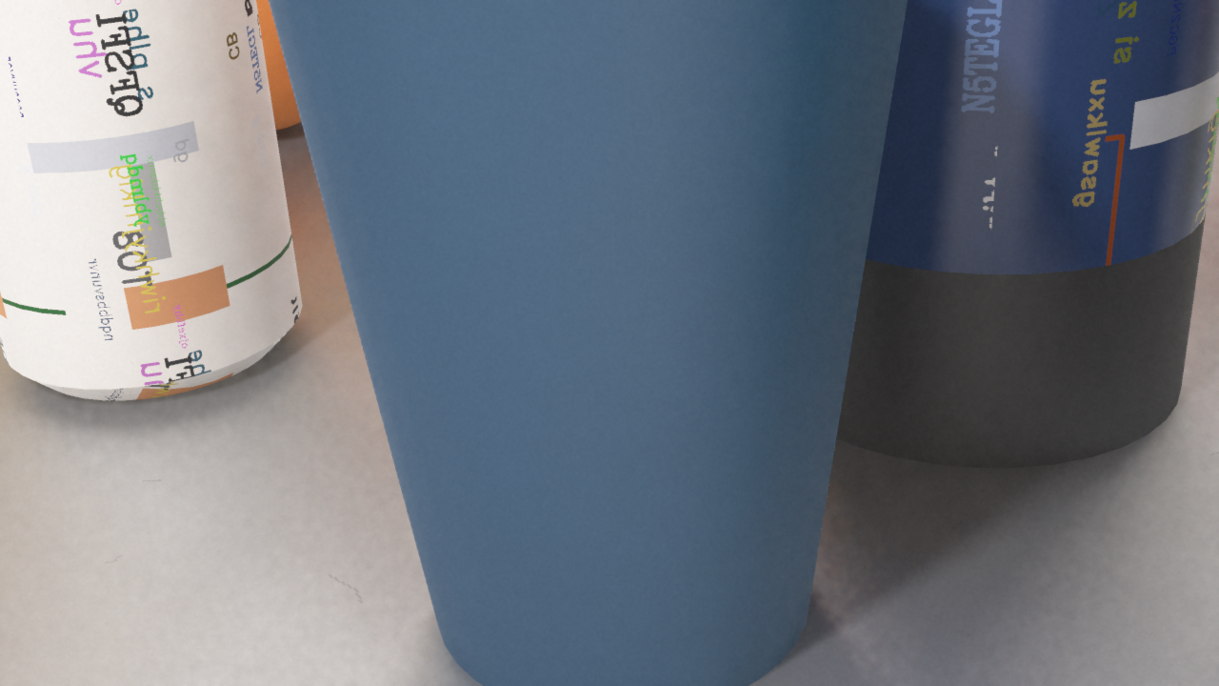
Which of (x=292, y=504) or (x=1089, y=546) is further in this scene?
(x=292, y=504)

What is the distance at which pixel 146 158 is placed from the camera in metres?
0.295

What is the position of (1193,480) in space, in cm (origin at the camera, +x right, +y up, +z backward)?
(10.8, -2.5, -27.2)

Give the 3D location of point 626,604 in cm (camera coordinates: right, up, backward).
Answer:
(0.2, -3.7, -20.8)

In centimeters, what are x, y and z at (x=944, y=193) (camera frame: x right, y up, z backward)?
(5.9, 2.6, -25.8)

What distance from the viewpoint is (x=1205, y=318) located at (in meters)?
0.333

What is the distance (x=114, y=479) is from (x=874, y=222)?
0.156 m

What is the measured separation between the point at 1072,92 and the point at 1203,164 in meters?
0.040

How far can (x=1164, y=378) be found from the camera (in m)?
0.286

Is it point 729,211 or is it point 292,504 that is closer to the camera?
point 729,211

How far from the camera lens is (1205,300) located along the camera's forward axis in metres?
0.341

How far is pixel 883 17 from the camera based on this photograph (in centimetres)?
18.2

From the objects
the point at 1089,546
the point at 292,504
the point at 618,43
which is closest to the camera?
the point at 618,43

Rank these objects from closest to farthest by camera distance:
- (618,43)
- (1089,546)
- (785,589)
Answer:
1. (618,43)
2. (785,589)
3. (1089,546)

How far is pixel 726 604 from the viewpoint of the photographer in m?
0.213

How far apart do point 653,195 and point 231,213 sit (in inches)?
6.37

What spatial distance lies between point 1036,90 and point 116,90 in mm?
173

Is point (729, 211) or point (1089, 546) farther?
point (1089, 546)

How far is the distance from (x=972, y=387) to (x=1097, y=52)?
0.064 m

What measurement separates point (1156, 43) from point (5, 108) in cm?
21.4

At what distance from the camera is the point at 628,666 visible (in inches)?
8.45

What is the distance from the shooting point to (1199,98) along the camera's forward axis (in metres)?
0.260

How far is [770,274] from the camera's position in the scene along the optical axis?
18.6 cm
